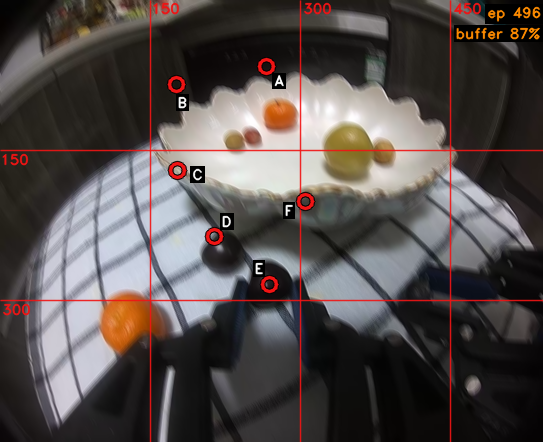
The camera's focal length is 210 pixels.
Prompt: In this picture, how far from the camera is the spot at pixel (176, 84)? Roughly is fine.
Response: 0.53 m

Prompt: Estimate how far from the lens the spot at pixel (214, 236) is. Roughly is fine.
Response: 0.14 m

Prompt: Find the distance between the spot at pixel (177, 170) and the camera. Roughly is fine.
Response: 0.12 m

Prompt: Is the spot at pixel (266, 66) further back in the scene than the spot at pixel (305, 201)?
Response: Yes

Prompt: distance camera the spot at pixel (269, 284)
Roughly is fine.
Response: 0.11 m

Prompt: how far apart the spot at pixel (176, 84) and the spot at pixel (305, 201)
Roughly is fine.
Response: 0.73 m

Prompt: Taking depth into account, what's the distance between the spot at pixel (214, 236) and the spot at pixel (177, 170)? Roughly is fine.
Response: 0.05 m

